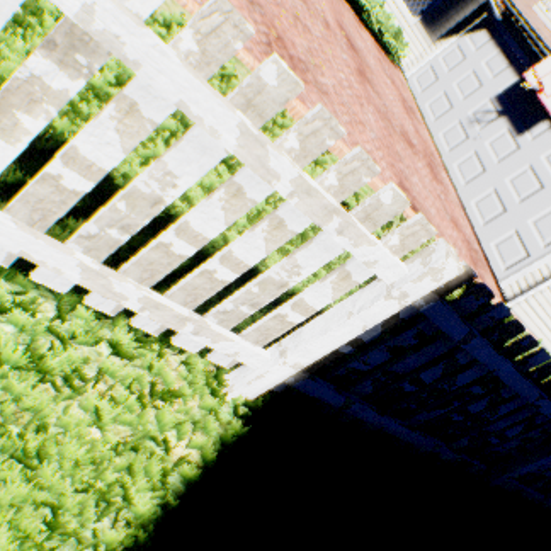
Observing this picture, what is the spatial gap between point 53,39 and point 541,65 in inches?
536

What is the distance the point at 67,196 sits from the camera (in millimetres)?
1966

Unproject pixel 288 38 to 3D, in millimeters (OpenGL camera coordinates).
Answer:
(264, 3318, -8235)

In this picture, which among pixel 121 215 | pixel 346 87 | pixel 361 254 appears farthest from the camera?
pixel 346 87

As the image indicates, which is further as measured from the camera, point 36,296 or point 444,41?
point 444,41

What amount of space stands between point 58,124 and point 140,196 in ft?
4.64

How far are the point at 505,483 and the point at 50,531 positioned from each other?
3848mm

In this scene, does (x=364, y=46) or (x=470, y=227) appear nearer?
(x=470, y=227)

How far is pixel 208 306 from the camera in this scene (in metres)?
3.04

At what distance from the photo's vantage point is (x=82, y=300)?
8.19ft

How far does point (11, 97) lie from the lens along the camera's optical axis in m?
1.72

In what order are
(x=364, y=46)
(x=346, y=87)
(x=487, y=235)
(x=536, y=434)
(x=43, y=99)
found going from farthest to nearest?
(x=364, y=46) > (x=487, y=235) > (x=346, y=87) > (x=536, y=434) > (x=43, y=99)

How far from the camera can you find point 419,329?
2652 mm

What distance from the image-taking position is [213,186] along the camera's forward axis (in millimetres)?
4042

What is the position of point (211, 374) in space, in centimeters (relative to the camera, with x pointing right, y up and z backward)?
(-29, -49, -268)

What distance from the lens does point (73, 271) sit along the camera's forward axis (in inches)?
84.6

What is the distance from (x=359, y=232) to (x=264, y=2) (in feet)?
23.5

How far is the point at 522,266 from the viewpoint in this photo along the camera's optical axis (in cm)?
1082

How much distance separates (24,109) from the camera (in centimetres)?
175

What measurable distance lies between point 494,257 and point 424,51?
8.46 m

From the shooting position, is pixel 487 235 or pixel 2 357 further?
pixel 487 235

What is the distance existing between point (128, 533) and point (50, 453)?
1.24ft

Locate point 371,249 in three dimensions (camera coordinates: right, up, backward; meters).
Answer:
(0.39, 0.10, -2.17)
